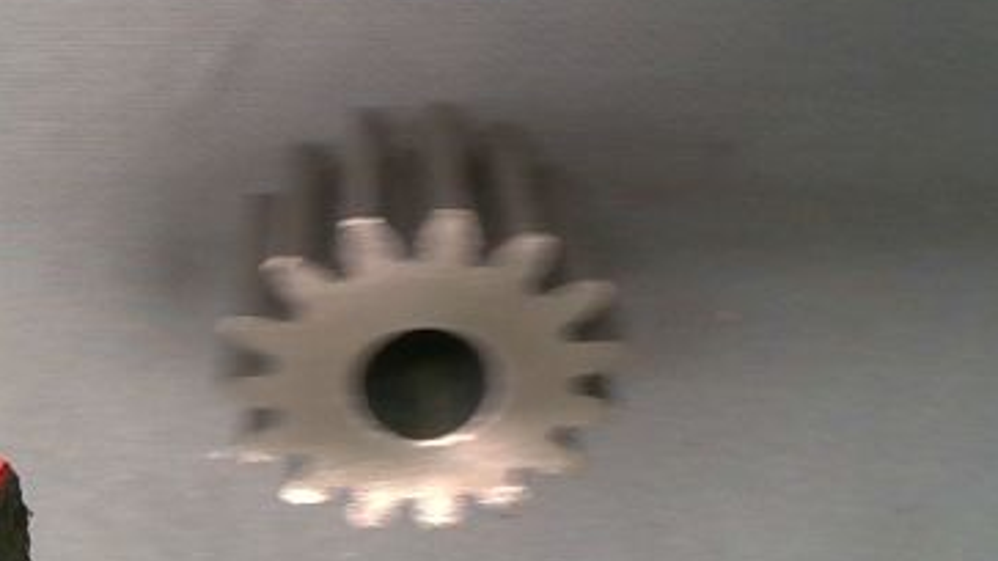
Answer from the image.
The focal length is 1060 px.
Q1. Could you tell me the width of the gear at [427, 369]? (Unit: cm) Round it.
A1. 4 centimetres

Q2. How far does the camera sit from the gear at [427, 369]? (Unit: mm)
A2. 116 millimetres

